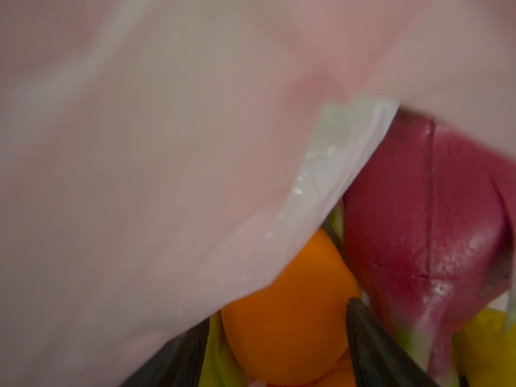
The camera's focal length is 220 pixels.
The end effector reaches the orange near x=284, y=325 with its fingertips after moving 4 millimeters to the right, 6 millimeters down and 1 millimeter back.
